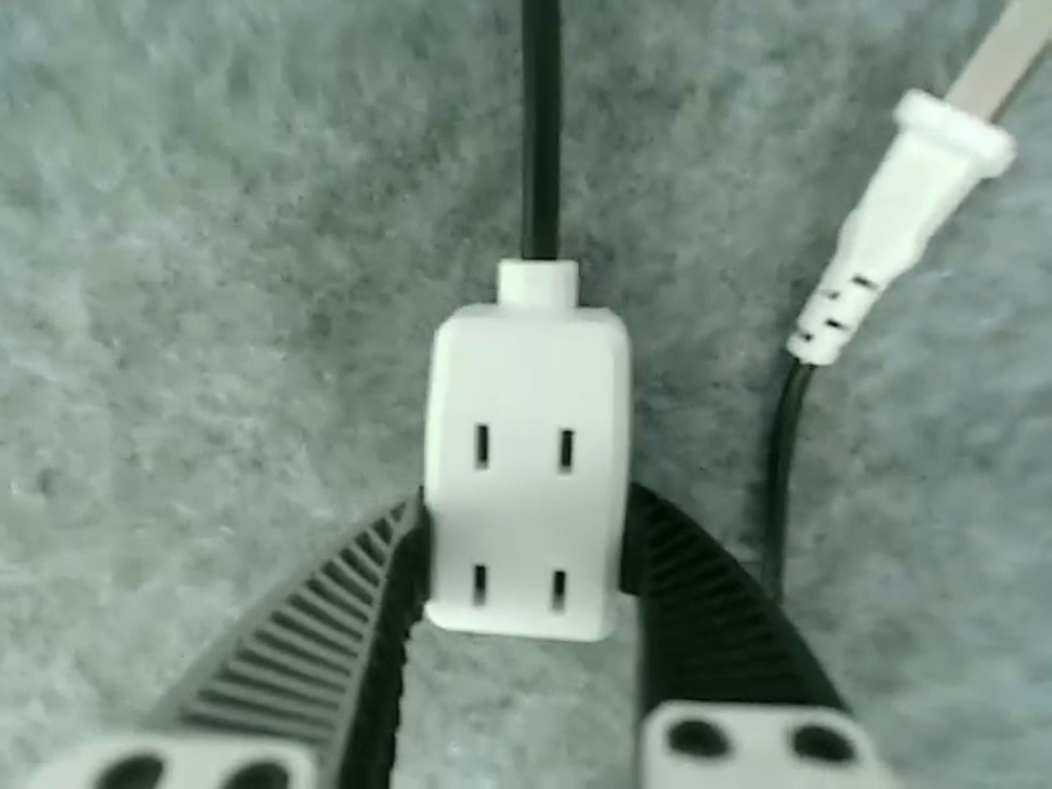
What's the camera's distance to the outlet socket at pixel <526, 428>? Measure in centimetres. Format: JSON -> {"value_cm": 10.9}
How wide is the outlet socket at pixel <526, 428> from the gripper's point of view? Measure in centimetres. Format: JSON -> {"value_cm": 3.0}
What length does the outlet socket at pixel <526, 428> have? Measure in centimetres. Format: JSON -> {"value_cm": 5.7}
